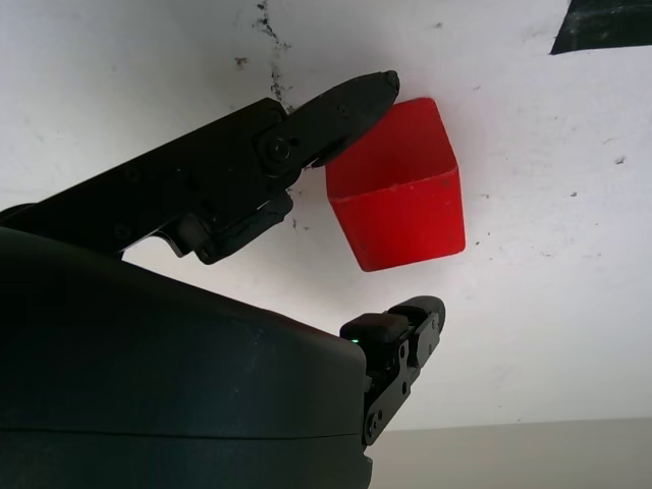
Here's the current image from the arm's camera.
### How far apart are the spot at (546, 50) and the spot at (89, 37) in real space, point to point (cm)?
16

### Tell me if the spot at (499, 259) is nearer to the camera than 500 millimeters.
yes

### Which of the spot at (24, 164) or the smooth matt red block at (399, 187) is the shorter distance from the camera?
smooth matt red block at (399, 187)

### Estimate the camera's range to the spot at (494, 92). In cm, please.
16

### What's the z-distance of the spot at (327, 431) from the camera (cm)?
8

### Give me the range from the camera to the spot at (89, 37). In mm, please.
140

